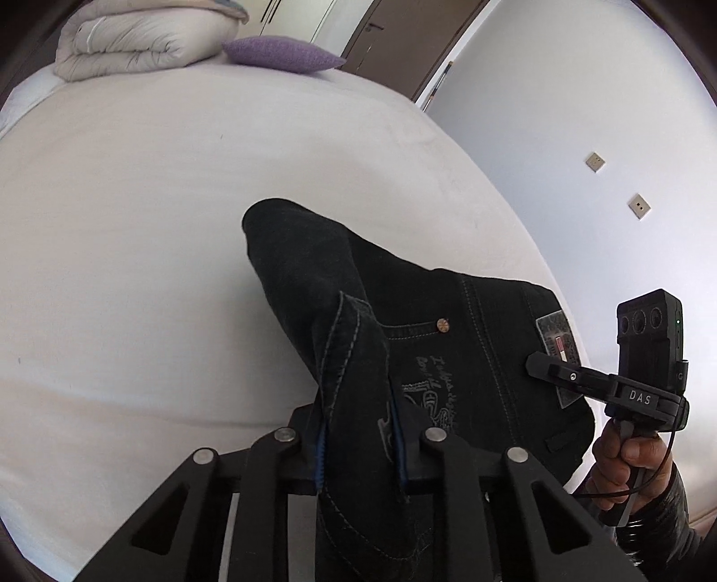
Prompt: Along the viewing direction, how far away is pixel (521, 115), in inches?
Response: 52 inches

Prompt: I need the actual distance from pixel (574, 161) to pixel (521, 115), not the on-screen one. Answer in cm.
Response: 62 centimeters

